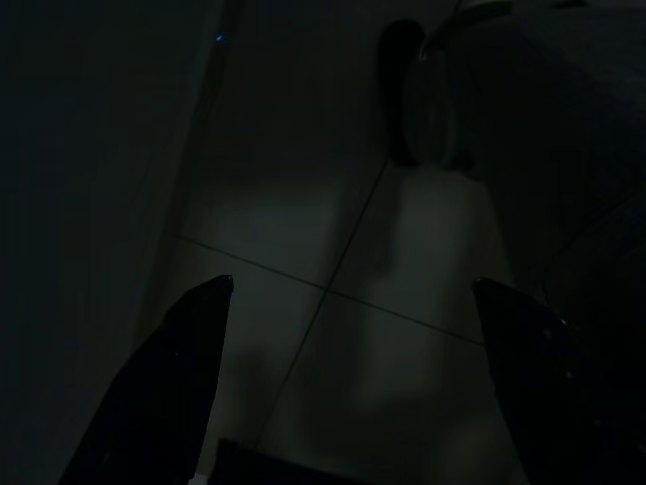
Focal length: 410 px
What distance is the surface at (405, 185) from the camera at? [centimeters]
54.9 cm

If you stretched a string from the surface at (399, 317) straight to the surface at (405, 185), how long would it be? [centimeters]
20.6 cm

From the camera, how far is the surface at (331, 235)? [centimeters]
57.0 cm

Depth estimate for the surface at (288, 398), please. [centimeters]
66.7 cm

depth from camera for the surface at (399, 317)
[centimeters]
62.2 cm

